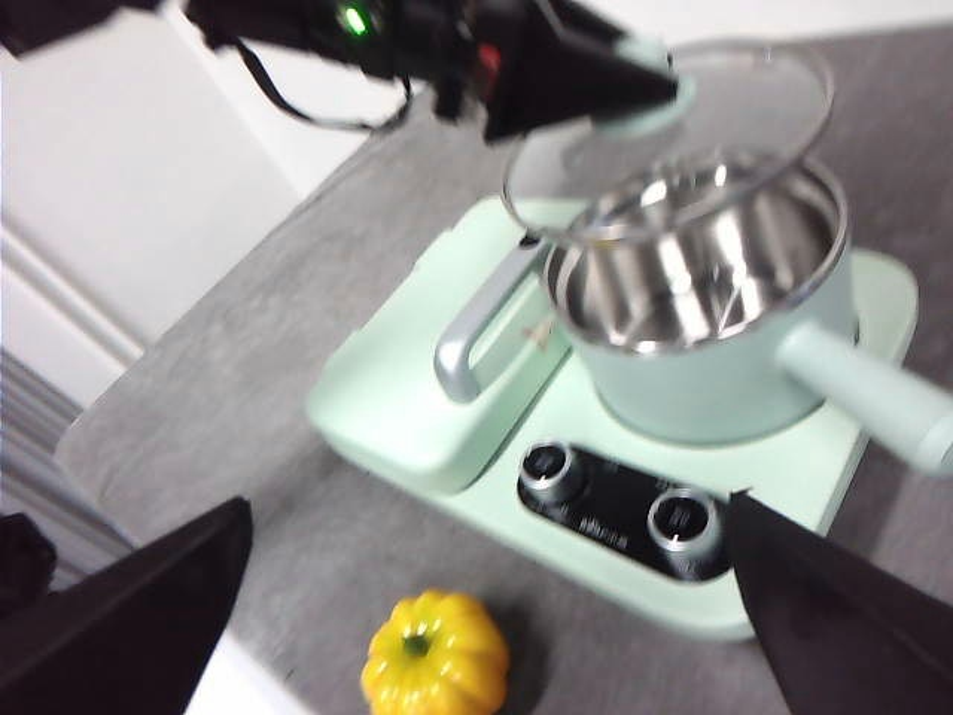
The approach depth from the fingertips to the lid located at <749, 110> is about 9.2 in.
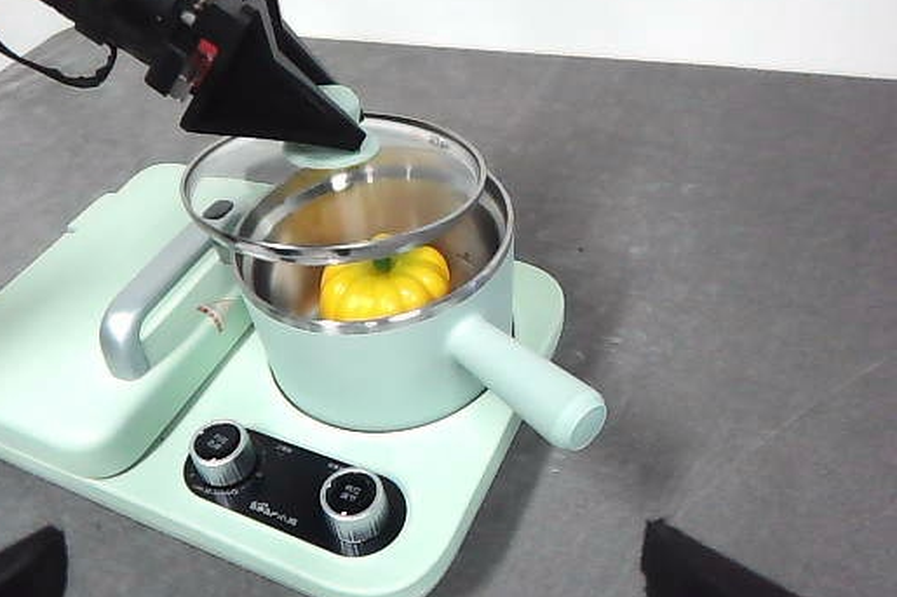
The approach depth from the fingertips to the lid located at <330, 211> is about 12.5 in.
